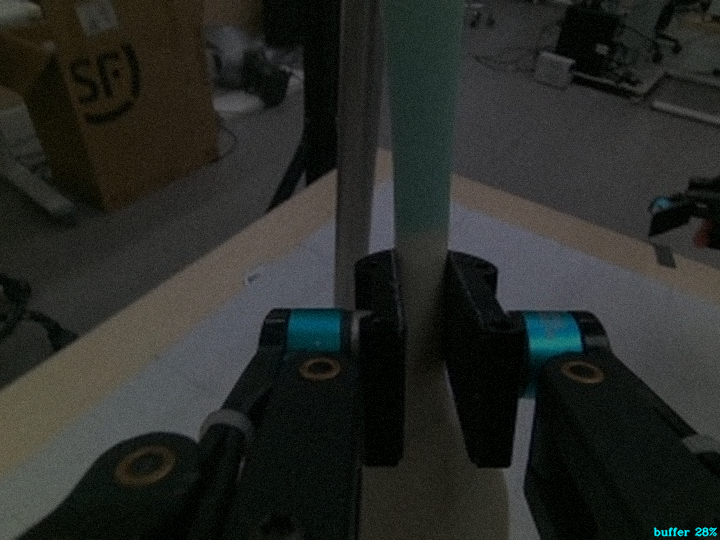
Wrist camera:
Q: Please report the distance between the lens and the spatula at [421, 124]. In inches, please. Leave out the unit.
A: 3.3
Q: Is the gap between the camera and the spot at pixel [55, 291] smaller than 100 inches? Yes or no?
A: yes
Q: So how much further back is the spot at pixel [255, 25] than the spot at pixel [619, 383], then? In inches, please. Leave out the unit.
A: 127.3
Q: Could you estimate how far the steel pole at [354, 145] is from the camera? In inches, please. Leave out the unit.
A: 9.3
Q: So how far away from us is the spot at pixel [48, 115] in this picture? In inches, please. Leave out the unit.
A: 61.3
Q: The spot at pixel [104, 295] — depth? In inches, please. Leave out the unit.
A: 55.9
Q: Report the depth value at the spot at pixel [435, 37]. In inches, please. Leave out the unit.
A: 3.1
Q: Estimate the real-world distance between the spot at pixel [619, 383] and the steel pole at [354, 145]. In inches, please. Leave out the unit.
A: 7.5
